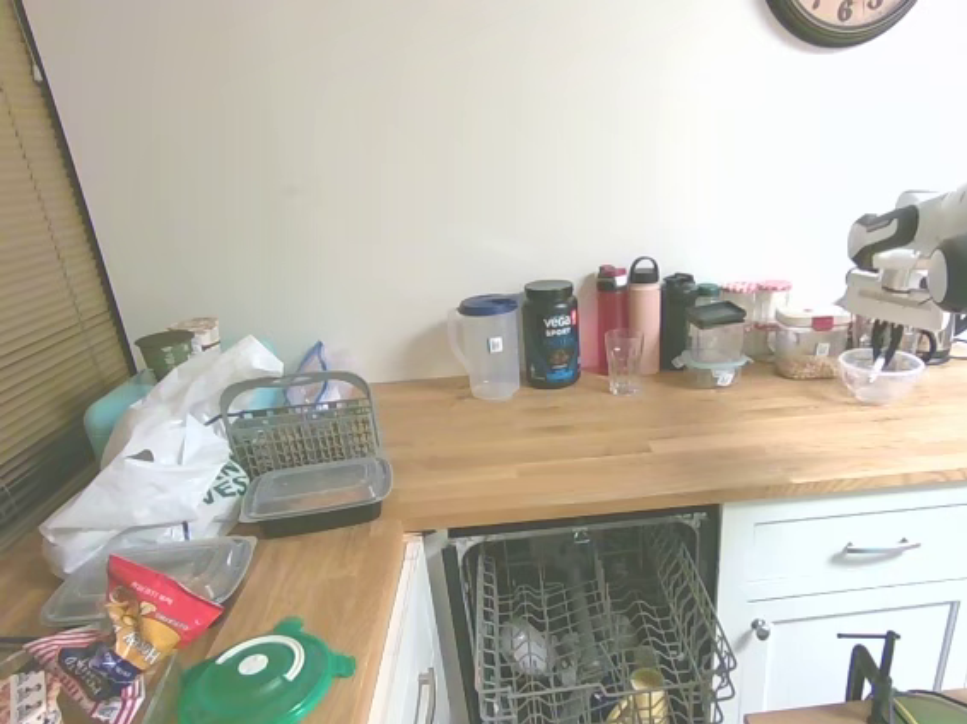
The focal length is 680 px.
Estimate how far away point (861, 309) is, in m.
1.386
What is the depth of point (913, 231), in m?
1.031
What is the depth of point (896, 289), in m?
1.316
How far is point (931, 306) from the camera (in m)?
1.298
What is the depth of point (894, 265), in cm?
120.4
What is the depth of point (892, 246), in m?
1.091
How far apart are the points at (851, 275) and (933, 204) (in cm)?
38.1
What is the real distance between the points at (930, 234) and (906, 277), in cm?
29.3
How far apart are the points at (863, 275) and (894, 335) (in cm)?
13.5
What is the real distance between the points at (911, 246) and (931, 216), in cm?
6.0
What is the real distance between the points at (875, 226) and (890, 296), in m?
0.249
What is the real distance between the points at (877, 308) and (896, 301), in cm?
3.7
